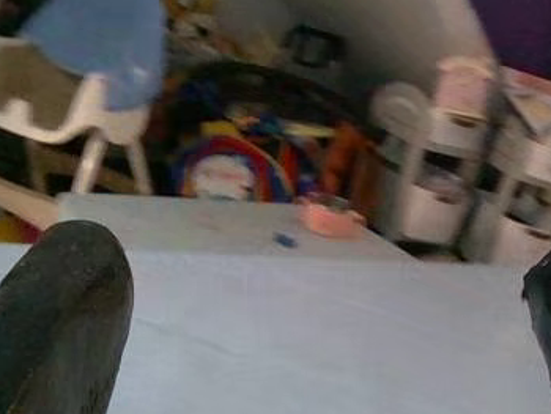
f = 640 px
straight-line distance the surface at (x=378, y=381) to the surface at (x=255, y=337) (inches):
3
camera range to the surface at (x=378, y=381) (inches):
13
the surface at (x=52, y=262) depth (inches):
3
